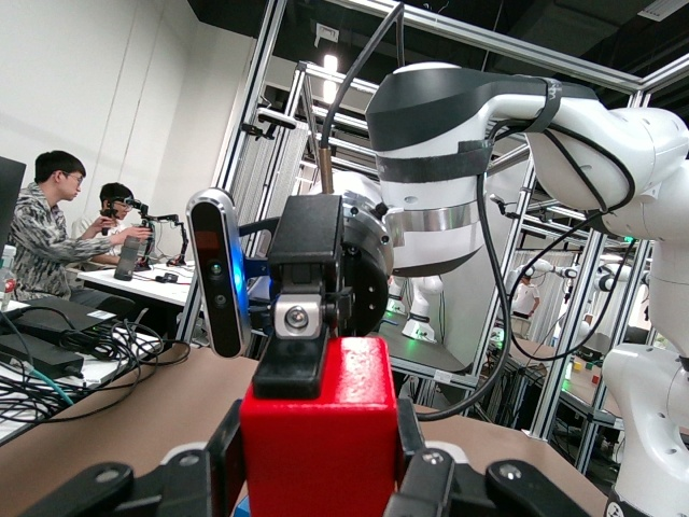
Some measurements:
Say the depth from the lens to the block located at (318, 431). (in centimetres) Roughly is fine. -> Roughly 13 cm from the viewpoint.
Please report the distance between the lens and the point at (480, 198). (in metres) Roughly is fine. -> It's 0.38 m away.
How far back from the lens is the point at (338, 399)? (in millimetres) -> Roughly 133 mm.
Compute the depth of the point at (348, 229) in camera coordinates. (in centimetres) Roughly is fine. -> 29 cm.
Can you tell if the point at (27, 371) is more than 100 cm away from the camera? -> no
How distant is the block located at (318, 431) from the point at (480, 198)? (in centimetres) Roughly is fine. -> ~30 cm
